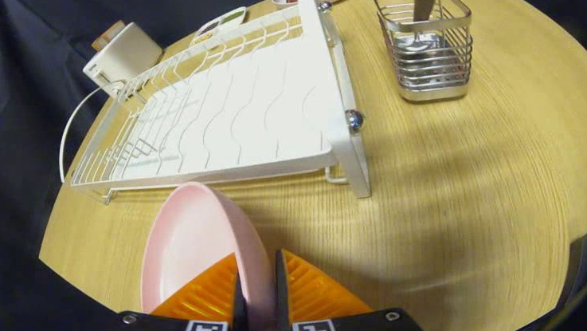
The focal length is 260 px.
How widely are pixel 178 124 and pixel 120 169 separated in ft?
0.473

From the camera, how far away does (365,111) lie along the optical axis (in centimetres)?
24.6

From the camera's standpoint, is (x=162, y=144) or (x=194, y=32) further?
(x=194, y=32)

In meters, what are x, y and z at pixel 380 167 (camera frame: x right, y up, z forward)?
(0.072, -0.003, 0.208)

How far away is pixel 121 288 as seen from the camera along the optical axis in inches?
9.69

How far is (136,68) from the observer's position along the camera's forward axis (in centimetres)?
51.6

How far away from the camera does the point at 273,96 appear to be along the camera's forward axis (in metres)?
0.313

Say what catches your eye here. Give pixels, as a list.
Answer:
- pink plate (196, 249)

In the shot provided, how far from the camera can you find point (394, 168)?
0.202 m

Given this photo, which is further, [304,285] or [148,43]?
[148,43]

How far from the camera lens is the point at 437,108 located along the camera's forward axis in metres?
0.210

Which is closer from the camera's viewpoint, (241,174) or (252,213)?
(241,174)

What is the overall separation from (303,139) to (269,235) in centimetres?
11.6

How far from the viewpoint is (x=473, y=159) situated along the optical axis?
174mm

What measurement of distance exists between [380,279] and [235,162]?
20.1 centimetres

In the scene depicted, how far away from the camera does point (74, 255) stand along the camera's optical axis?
0.321 meters

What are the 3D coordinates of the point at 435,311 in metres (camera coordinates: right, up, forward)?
(0.103, -0.117, 0.133)

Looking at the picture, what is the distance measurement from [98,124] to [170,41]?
395 millimetres
